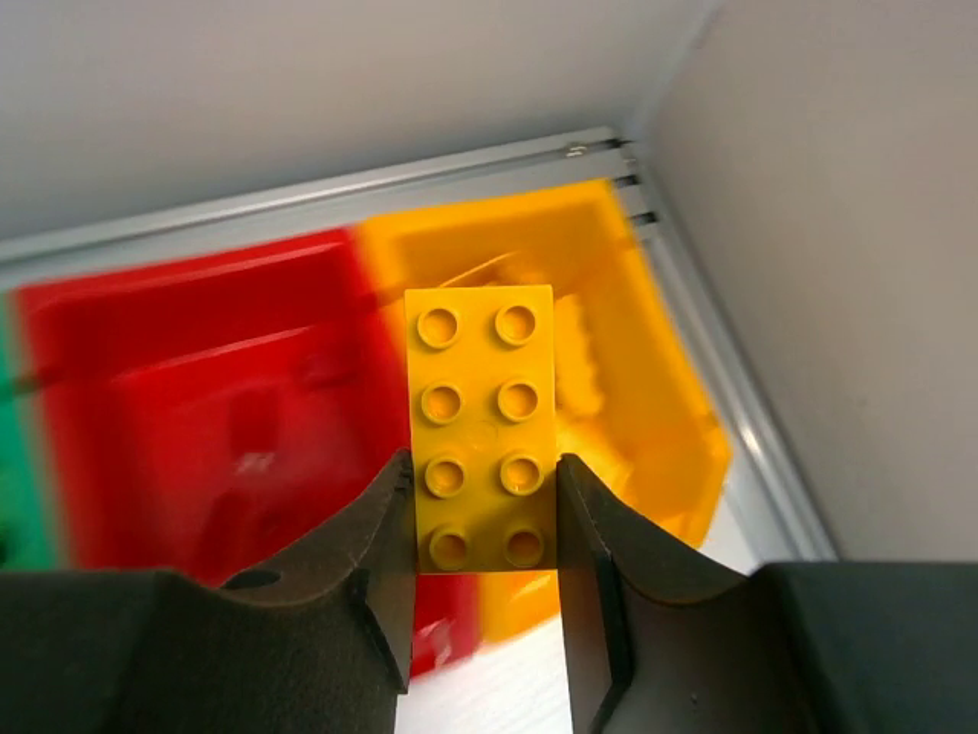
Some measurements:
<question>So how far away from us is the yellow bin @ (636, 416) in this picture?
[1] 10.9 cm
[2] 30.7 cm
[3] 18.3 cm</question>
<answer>[2]</answer>
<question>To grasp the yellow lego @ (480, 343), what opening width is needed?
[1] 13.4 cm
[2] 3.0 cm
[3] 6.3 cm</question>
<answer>[2]</answer>
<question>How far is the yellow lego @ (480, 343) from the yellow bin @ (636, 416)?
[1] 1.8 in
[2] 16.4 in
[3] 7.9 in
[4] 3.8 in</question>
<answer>[3]</answer>
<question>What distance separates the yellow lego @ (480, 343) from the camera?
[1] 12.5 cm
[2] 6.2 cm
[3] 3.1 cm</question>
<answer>[1]</answer>
